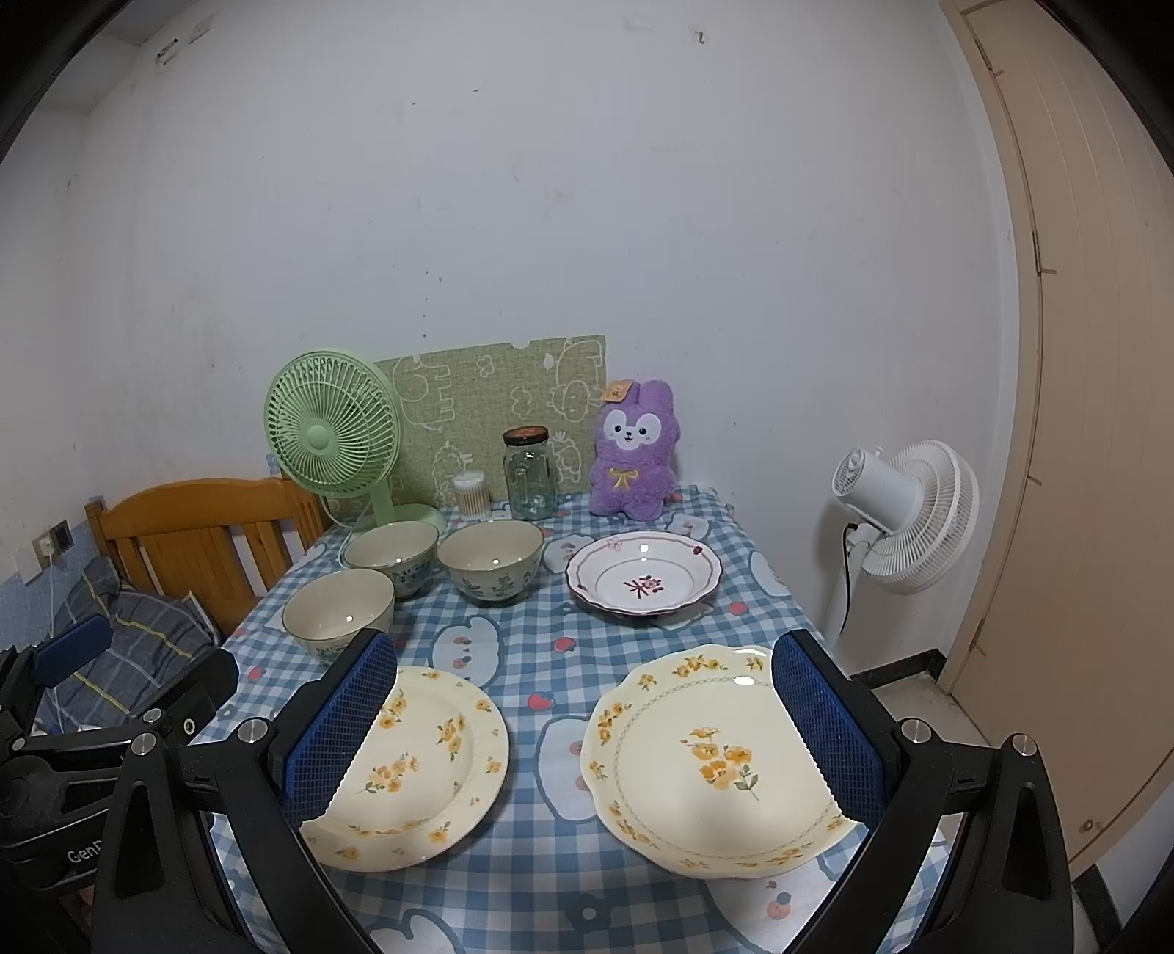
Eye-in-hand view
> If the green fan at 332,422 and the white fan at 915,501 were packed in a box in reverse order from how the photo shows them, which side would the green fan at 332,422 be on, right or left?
right
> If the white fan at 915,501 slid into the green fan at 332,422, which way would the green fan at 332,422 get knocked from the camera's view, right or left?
left
